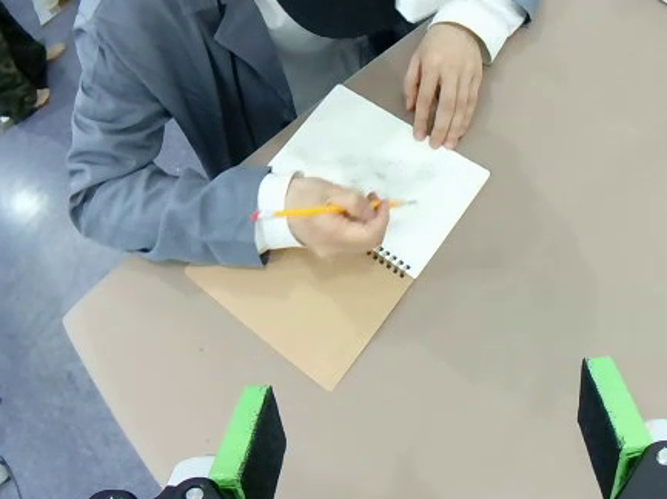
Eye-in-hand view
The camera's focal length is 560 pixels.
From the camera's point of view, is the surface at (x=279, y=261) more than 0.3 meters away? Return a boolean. true
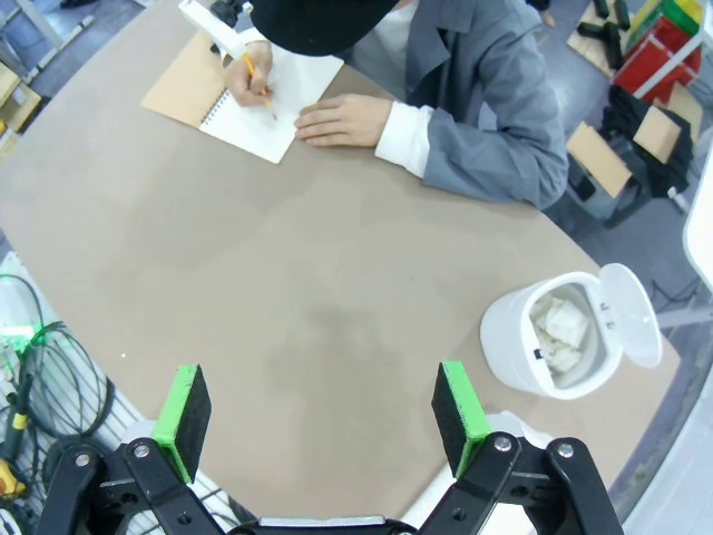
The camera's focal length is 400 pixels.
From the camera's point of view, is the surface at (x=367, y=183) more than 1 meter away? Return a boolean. false
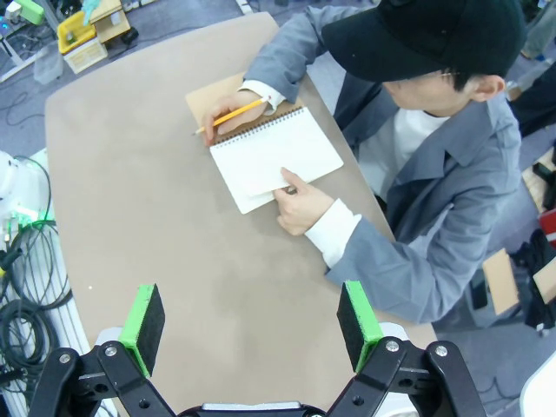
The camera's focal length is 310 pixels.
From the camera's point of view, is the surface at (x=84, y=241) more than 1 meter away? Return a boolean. false
